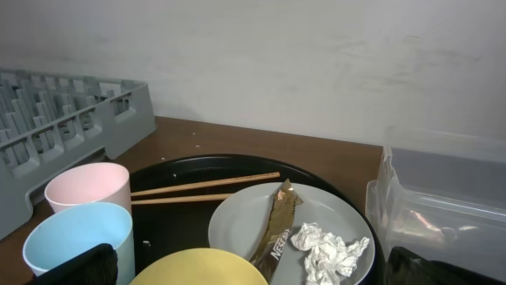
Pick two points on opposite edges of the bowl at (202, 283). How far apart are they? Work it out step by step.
Actual size ≈ 10.9 cm
Edge pixels: (132, 281), (265, 281)
Apparent size = 265 - 132 = 133 px
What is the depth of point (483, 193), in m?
0.402
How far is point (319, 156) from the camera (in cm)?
54.3
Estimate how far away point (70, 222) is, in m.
0.248
